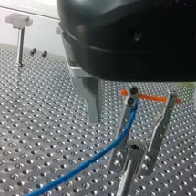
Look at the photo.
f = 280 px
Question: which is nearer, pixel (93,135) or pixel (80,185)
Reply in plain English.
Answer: Pixel (80,185) is nearer the lens.

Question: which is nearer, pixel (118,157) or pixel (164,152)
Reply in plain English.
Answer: Pixel (118,157) is nearer the lens.

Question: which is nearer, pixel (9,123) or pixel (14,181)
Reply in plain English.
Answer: Pixel (14,181) is nearer the lens.

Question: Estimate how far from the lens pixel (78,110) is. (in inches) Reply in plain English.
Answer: It's about 19.7 in away.

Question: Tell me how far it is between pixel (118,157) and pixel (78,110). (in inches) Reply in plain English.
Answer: Estimated: 12.6 in.

